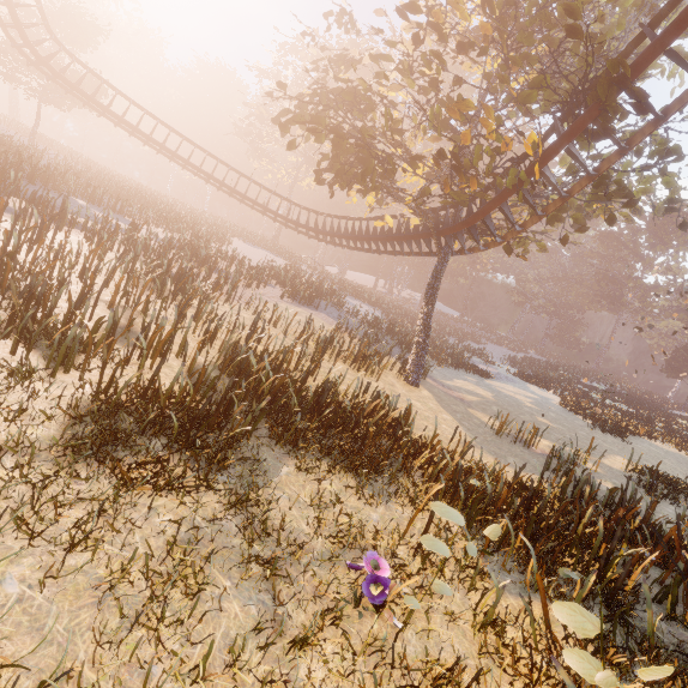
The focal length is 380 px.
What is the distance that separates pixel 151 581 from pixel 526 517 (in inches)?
340

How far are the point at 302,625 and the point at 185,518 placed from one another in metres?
2.05

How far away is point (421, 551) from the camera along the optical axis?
718 cm

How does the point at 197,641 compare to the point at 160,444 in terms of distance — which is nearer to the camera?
the point at 197,641

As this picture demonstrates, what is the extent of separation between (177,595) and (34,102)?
304 feet

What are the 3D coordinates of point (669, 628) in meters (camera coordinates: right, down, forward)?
(5.89, 5.15, 7.34)

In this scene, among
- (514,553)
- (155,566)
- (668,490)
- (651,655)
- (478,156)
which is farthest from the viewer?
(668,490)

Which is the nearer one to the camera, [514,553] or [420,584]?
[420,584]

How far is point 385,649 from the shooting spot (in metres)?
5.06

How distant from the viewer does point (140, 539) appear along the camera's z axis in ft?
15.2

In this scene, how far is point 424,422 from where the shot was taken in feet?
45.3

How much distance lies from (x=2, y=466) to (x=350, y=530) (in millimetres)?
4924

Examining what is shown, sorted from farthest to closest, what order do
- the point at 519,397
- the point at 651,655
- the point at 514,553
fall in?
the point at 519,397, the point at 514,553, the point at 651,655

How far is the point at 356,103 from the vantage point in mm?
15307

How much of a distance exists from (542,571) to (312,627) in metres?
5.12

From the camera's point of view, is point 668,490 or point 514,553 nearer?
point 514,553

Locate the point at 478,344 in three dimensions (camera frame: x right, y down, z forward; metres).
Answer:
(19.09, -0.02, 55.44)

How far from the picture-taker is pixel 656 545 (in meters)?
9.66

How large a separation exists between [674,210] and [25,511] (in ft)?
73.0

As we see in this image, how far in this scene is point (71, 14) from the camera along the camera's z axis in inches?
1080

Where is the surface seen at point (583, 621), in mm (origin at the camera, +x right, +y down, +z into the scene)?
(2294, 2665, 3861)

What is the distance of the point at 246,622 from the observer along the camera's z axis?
448 centimetres

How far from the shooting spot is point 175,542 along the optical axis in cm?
473
